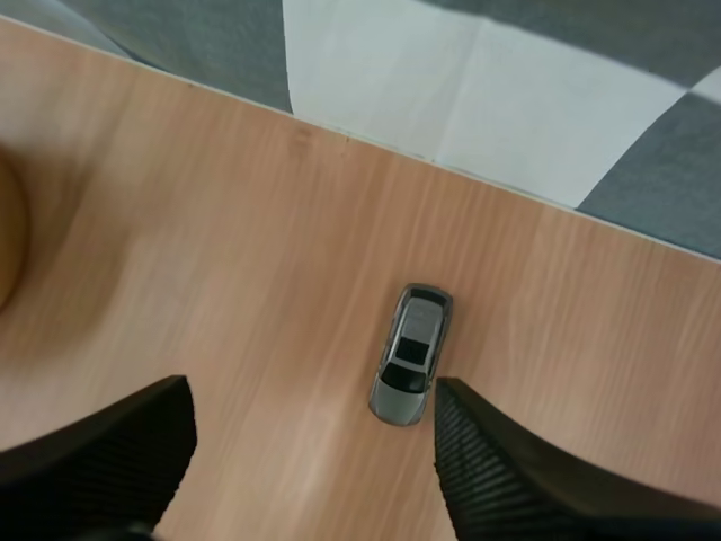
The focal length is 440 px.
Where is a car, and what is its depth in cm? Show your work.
Pixel: (411, 353)
Edges: (391, 423), (430, 285)
Span in the image = sqrt((430 - 391)**2 + (423 - 285)**2) = 143 px
Real span ~ 6.7 cm
Depth = focal length * real span / span in the image = 440 * 6.7 / 143 = 20.6 cm
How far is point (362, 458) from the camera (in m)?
0.215
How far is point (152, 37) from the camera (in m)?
0.218
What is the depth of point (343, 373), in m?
0.220
